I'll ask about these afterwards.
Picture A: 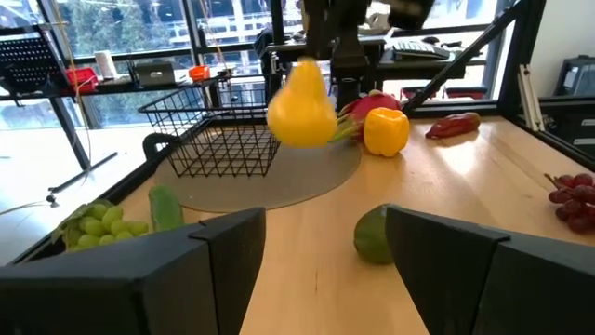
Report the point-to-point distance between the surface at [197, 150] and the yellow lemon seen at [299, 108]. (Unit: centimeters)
42.6cm

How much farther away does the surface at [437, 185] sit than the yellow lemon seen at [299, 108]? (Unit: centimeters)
14.4cm

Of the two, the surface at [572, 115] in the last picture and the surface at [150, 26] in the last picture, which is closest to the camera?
The surface at [572, 115] in the last picture

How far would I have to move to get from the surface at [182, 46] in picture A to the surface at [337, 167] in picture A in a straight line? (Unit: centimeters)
332.3cm

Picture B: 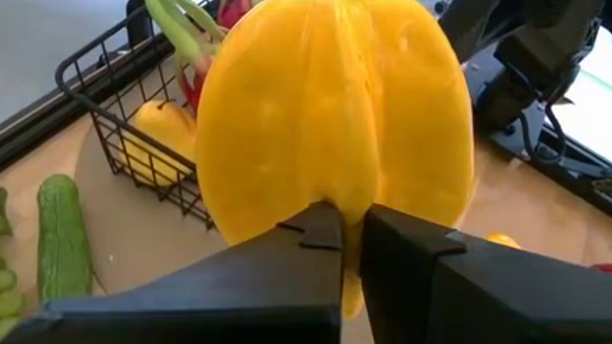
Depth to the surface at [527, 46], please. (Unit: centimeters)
48.7cm

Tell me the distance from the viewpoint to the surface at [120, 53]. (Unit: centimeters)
51.6cm

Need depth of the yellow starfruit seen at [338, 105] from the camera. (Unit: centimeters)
10.3cm

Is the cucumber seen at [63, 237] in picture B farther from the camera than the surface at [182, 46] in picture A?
No

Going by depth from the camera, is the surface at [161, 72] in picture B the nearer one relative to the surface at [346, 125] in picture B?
No

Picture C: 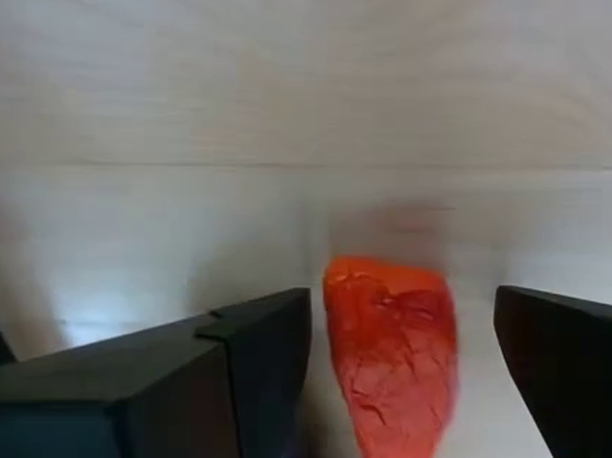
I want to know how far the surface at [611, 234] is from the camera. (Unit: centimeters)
9.7cm

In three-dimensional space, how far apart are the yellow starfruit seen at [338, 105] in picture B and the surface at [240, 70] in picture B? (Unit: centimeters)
2.7cm

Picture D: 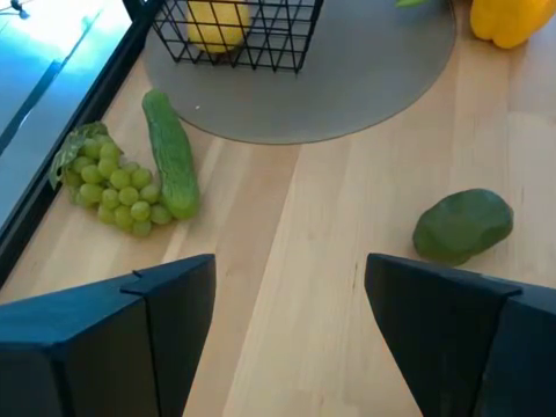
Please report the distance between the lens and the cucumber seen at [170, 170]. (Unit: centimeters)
34.8cm

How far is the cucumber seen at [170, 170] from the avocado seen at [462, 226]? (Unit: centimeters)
25.2cm

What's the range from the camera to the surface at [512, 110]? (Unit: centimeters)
39.3cm

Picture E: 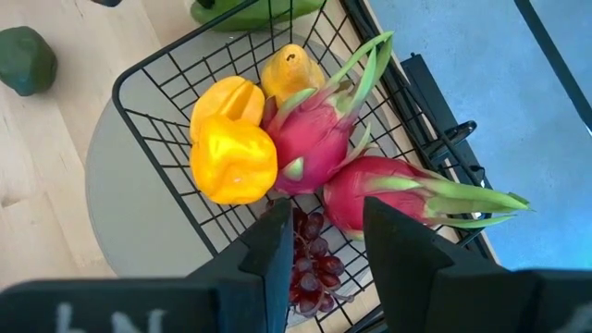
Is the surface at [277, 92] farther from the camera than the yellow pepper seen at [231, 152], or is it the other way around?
The surface at [277, 92]

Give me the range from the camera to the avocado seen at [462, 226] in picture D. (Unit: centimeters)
29.3cm

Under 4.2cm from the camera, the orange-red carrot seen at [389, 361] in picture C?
No

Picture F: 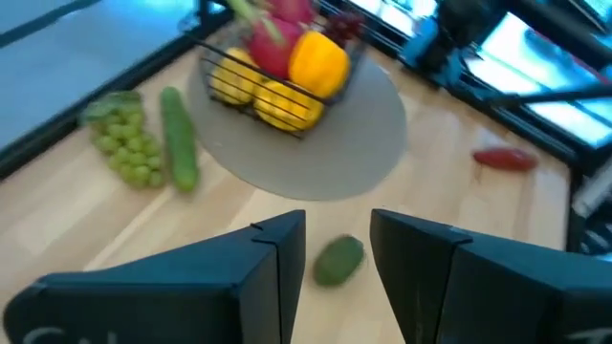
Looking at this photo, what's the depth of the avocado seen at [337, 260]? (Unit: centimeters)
37.9cm

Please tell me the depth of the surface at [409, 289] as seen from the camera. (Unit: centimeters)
7.6cm

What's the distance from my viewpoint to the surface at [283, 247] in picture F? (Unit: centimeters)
7.1cm

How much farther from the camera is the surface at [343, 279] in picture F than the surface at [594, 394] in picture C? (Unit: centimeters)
31.0cm

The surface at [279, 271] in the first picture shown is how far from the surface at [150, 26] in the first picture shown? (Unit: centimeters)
364.4cm

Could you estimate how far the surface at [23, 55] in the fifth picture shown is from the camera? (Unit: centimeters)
32.3cm

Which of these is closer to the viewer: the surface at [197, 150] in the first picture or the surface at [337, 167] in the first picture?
The surface at [337, 167] in the first picture

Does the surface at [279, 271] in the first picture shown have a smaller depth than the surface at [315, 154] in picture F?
Yes

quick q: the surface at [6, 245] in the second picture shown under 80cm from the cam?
Yes

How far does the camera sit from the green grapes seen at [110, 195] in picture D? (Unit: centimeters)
33.2cm

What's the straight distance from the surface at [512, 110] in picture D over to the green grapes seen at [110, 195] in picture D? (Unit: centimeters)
40.4cm

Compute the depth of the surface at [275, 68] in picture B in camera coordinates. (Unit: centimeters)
10.9cm

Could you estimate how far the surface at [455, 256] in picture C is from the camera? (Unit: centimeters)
10.6cm

